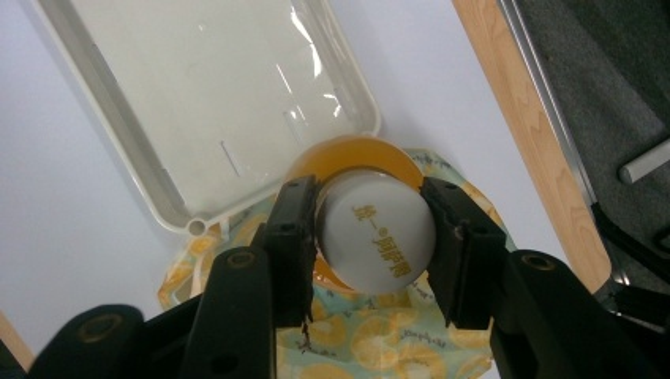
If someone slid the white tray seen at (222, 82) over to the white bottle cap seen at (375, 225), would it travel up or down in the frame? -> down
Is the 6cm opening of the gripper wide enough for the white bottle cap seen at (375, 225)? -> yes
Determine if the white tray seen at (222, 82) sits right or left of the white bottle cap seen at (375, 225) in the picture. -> left
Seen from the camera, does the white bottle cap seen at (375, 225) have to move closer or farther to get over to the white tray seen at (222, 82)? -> farther
